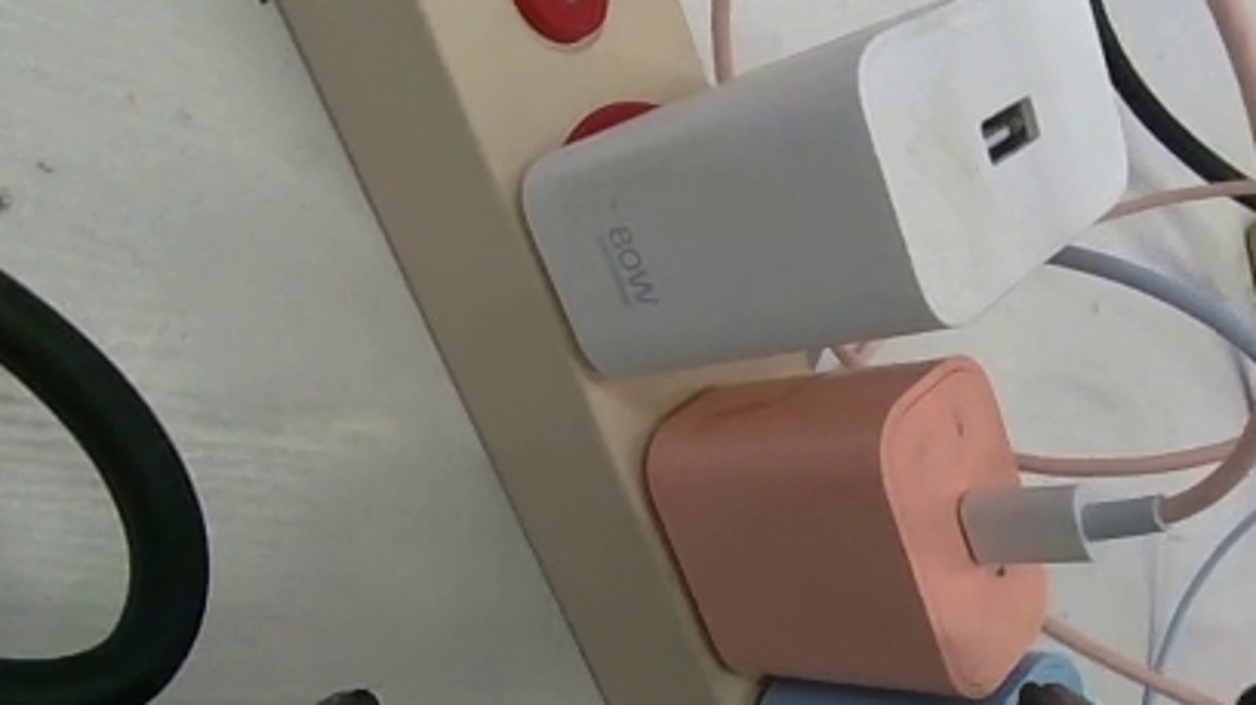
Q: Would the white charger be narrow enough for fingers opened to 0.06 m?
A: Yes.
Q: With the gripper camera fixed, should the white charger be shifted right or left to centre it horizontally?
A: Left.
